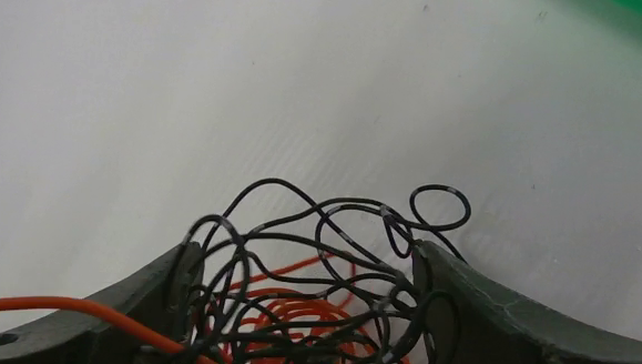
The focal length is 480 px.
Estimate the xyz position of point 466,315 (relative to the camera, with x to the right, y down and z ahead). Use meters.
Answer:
(0.030, 0.027, 0.098)

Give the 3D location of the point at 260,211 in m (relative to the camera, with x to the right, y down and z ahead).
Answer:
(-0.026, 0.013, 0.205)

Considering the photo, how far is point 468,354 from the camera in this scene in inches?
3.79

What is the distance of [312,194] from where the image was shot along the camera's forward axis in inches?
7.75

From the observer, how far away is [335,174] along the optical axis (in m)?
0.194

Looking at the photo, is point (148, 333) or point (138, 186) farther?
point (138, 186)

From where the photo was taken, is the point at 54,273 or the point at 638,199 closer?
the point at 638,199

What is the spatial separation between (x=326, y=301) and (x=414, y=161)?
2.42 inches

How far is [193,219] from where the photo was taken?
0.723 feet

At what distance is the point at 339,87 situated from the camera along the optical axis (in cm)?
20.3

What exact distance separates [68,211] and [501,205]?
22.3cm

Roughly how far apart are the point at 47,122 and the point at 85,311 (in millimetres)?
243

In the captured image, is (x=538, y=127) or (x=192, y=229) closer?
(x=538, y=127)

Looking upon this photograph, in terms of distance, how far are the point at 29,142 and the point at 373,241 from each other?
233 millimetres

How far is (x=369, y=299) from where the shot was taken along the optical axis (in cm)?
16.9

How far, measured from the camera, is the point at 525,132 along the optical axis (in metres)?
0.166

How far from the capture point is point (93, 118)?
269 millimetres

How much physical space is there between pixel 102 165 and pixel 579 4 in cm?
23.2

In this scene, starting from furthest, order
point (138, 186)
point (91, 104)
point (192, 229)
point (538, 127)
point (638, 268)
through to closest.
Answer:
point (91, 104) → point (138, 186) → point (192, 229) → point (538, 127) → point (638, 268)

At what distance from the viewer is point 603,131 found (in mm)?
156

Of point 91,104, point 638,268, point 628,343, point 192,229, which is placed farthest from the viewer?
point 91,104

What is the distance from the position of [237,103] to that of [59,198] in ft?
0.409

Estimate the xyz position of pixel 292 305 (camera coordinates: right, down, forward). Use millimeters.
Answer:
(-11, 46, 176)
